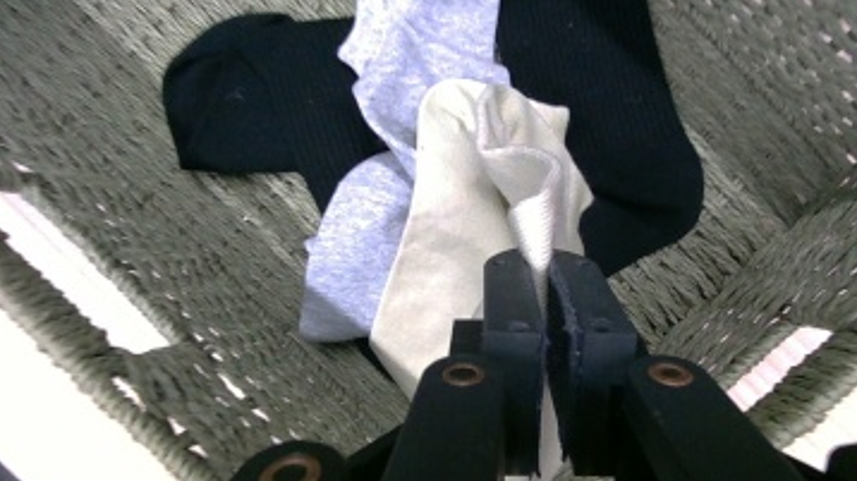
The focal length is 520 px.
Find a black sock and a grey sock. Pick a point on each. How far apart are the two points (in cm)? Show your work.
Black sock: pixel (578, 41), depth ≈ 24.0 cm
Grey sock: pixel (355, 242), depth ≈ 22.3 cm
Offset in the image plane ≈ 13.6 cm
Depth offset = 24.0 - 22.3 = 1.7 cm
Distance = √(offset in the image plane² + depth offset²) = √(13.6² + 1.7²) = 13.7 cm
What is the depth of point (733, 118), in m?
0.25
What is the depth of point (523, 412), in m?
0.08
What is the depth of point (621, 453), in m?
0.08
